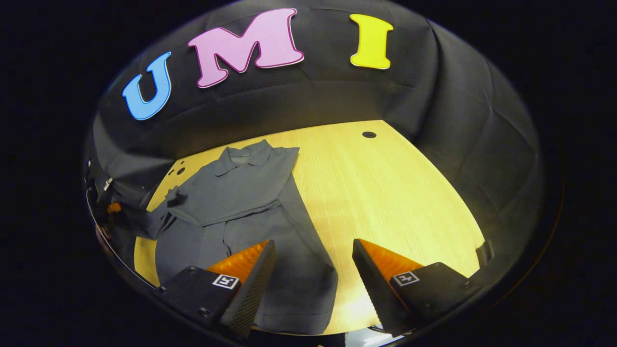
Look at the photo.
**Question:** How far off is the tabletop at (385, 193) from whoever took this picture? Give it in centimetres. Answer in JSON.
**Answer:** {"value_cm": 33.7}

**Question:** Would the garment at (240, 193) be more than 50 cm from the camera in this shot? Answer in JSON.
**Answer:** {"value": false}

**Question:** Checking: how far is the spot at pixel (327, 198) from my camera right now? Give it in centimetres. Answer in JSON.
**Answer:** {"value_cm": 35.2}

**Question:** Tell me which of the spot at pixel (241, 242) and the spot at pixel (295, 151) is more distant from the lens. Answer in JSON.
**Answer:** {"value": "spot at pixel (295, 151)"}

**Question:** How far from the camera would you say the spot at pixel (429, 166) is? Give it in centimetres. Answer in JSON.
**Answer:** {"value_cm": 37.9}

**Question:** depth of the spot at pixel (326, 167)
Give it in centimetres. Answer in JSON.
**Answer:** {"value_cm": 43.6}

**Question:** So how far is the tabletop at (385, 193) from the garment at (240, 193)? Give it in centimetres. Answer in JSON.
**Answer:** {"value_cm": 37.1}

